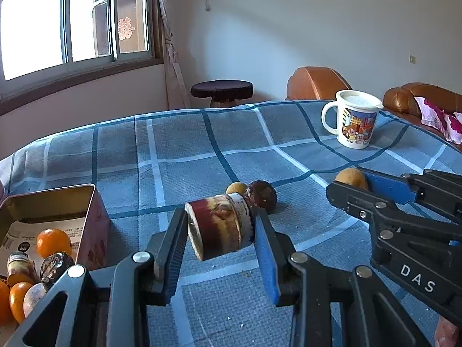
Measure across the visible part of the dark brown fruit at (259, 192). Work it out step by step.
Real size ≈ 3.8 cm
Endpoints: (248, 185), (276, 202)
Apparent size = sqrt((276 - 248)^2 + (202 - 185)^2) = 33 px
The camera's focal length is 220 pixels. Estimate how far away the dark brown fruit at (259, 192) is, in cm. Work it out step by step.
Depth = focal length * real size / apparent size = 220 * 3.8 / 33 = 25.3 cm
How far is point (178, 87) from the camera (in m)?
2.403
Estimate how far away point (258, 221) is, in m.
0.107
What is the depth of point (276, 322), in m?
0.130
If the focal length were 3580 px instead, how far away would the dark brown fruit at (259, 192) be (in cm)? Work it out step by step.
Depth = focal length * real size / apparent size = 3580 * 3.8 / 33 = 412.2 cm
